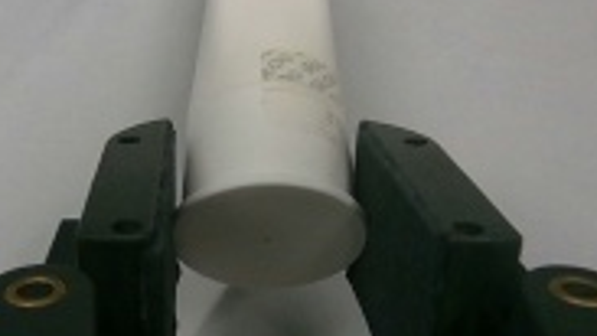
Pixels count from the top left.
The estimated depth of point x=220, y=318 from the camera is 120 mm.
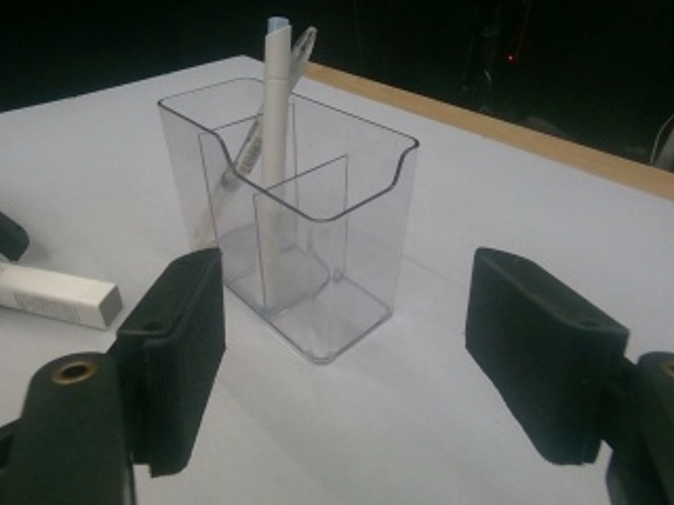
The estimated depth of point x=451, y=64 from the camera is 1735 mm.
